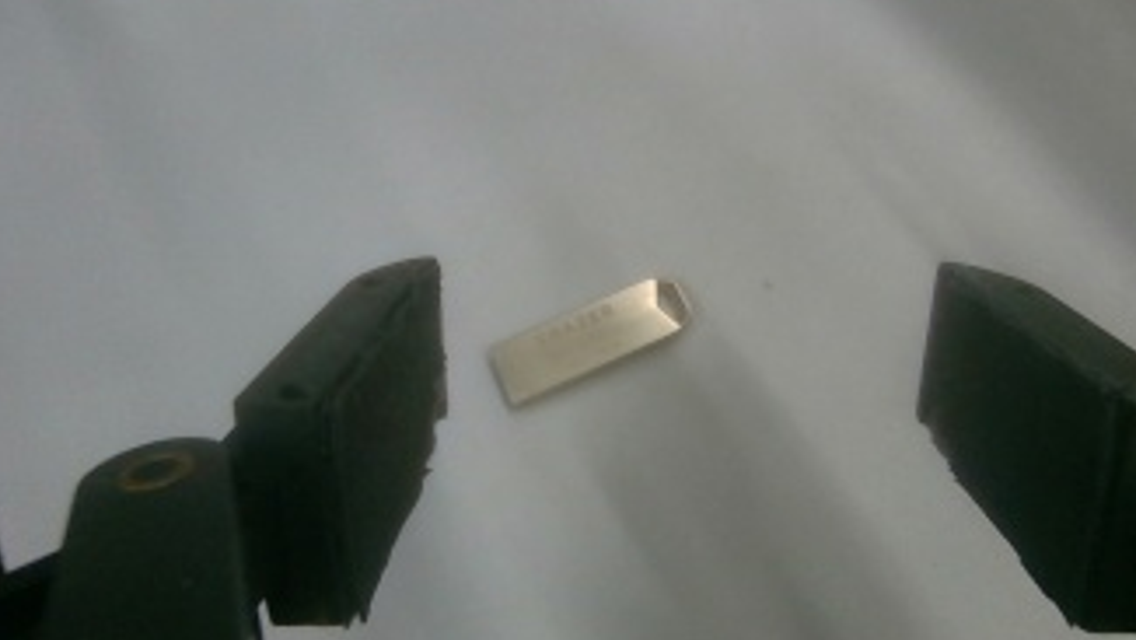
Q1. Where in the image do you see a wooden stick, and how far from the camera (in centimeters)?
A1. I don't see the wooden stick anywhere in the frame.

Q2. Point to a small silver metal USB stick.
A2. column 592, row 340

